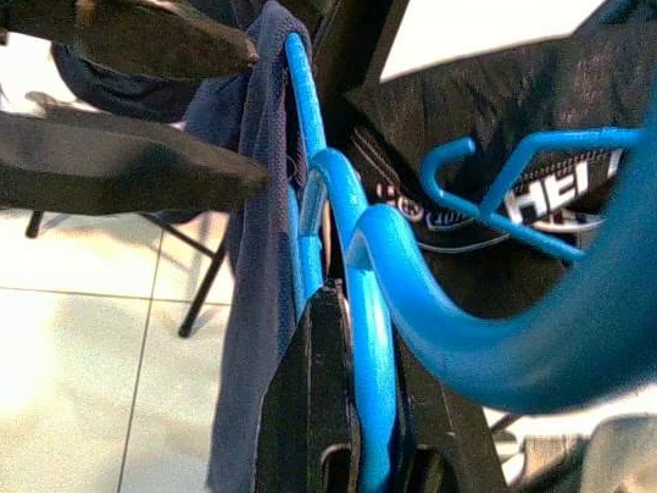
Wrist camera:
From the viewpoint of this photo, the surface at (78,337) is 0.865 m away.
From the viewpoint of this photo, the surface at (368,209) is 0.073 m away.
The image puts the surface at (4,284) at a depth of 0.878 m.
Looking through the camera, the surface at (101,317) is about 0.894 m away.
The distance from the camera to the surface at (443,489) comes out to 0.065 m.
